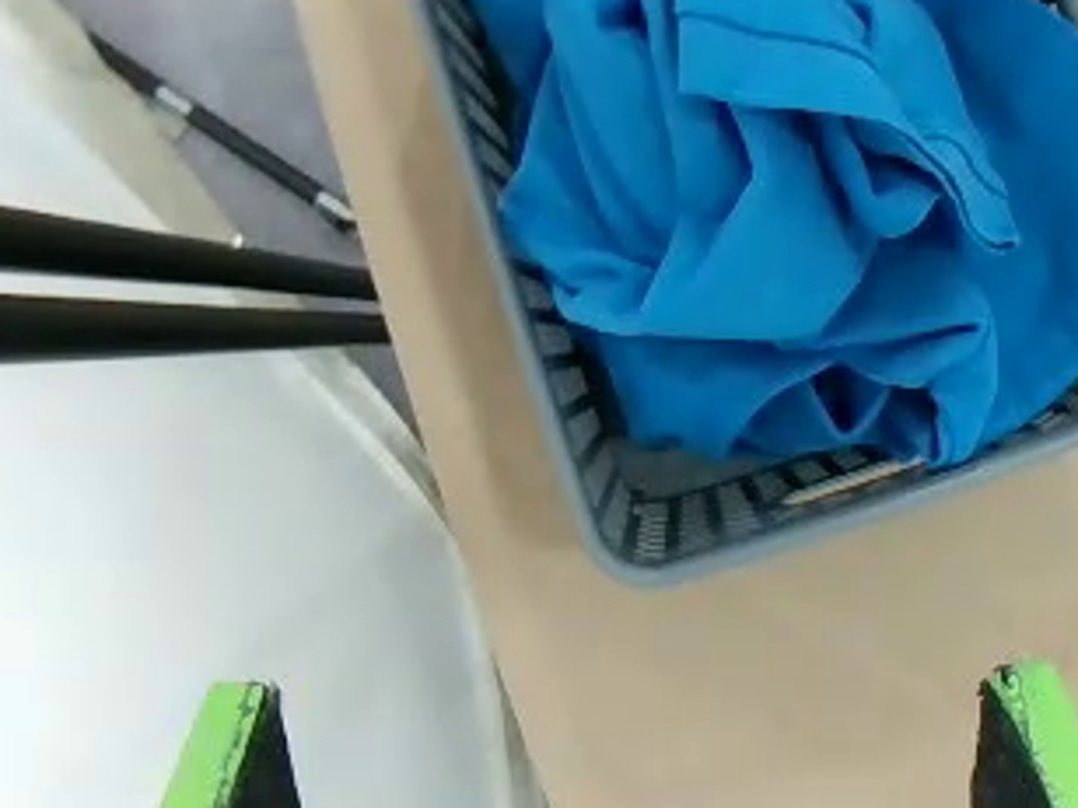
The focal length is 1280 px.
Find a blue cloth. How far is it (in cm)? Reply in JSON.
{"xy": [838, 190], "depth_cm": 38.0}
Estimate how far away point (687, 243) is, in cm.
38.3
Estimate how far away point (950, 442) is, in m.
0.418
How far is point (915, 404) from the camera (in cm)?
43.0
